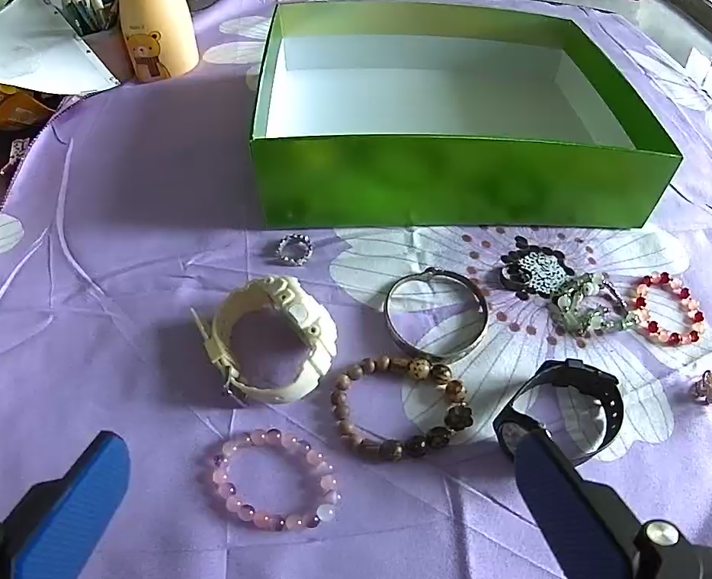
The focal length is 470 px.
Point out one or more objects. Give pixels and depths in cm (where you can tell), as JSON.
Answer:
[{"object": "cream watch", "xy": [272, 339], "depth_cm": 25.1}, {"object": "green box", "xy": [460, 186], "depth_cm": 26.8}, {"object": "red bracelet", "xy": [666, 307]}, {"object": "purple cloth", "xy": [136, 212], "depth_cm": 30.1}, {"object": "black-and-white brooch", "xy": [534, 271], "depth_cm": 28.2}, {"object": "brown bracelet", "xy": [402, 395]}]

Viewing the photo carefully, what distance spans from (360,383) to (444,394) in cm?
4.4

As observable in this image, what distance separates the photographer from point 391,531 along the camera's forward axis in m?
0.20

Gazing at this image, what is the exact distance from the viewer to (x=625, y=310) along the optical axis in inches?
10.48

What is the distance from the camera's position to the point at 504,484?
0.21 m

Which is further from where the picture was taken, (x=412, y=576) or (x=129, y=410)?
(x=129, y=410)

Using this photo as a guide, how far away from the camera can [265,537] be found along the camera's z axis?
19.2 cm

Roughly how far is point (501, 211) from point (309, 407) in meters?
0.17

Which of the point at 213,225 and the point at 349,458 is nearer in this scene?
the point at 349,458

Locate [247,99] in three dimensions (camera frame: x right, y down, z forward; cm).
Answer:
(-9.3, -16.7, 38.0)

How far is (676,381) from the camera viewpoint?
23.8 centimetres

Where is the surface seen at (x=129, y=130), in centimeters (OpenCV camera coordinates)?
(-19.4, -14.0, 35.7)

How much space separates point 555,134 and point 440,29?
0.451 ft

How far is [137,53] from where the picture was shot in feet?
1.24

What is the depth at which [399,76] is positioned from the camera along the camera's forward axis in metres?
0.40

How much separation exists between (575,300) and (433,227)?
102mm

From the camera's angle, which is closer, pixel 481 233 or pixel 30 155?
pixel 481 233

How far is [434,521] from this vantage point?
199 mm
